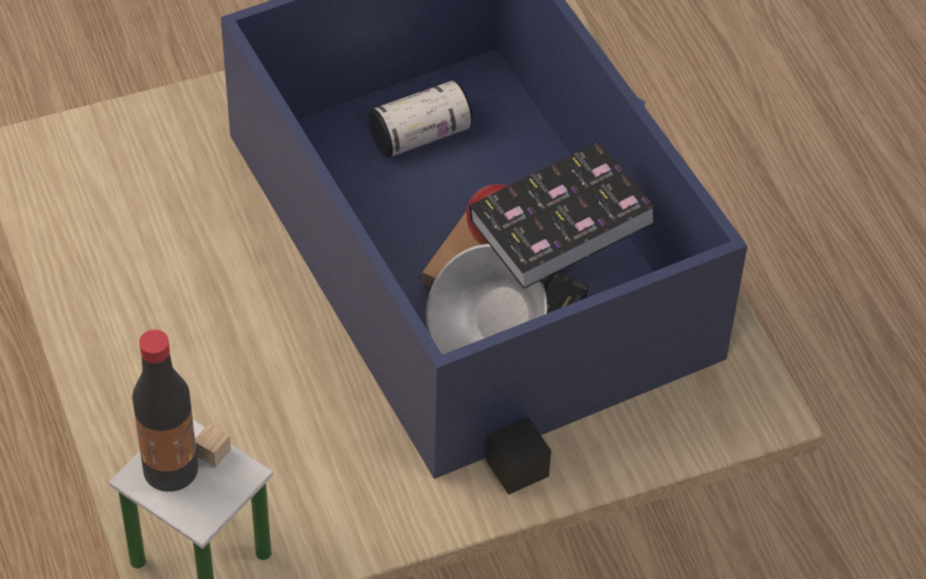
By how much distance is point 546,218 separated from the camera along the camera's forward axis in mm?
2803

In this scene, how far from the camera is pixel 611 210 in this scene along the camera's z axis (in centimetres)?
280.3

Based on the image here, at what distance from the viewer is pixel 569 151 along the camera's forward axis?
3.103 meters

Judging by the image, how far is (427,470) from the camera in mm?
2794

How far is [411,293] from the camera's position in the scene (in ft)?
9.693

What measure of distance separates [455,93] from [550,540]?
2.448ft

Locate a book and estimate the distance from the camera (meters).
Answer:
(561, 214), 2.805 meters

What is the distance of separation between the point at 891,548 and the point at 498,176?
2.879ft

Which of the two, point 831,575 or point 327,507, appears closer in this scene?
point 327,507

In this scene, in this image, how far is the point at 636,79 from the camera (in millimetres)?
4043

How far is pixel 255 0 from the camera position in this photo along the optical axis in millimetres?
4140

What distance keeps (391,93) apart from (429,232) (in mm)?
246

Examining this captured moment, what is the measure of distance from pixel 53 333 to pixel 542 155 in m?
0.675

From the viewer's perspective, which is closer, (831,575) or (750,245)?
(831,575)

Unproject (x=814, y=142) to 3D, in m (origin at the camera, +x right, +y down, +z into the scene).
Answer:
(0.587, -0.246, 3.965)

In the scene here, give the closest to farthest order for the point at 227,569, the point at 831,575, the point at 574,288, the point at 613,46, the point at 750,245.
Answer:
1. the point at 227,569
2. the point at 574,288
3. the point at 831,575
4. the point at 750,245
5. the point at 613,46

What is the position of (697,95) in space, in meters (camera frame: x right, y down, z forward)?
(0.397, -0.329, 4.025)

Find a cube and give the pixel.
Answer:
(213, 445)

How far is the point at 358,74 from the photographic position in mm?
3123
